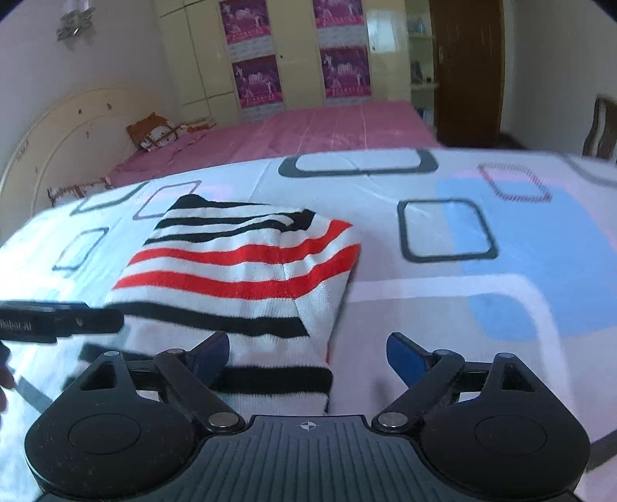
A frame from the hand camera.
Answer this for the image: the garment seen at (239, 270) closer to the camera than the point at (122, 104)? Yes
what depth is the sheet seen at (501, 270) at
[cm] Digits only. 21.2
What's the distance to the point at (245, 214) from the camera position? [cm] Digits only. 30.8
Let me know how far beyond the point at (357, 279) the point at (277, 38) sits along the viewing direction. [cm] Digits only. 147.7
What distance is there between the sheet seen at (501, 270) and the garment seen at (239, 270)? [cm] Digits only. 23.9
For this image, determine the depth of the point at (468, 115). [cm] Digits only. 219.8
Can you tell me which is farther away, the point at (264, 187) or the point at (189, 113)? point at (189, 113)
